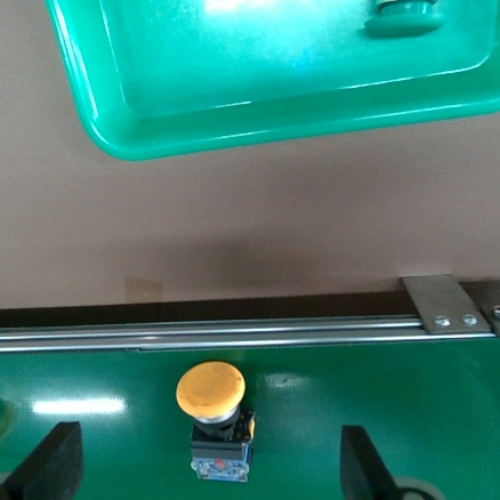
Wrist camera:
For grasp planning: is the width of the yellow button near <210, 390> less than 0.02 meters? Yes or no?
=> no
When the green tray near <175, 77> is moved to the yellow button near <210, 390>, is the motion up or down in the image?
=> down
